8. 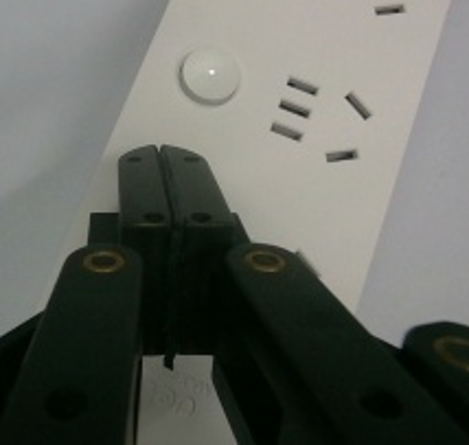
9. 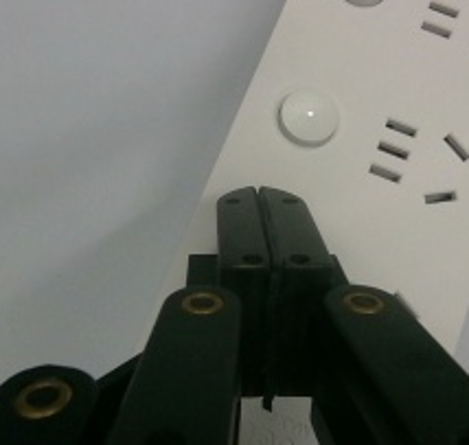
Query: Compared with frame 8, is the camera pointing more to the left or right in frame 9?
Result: left
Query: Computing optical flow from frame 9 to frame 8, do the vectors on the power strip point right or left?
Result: left
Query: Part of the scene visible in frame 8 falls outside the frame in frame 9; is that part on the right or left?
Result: right
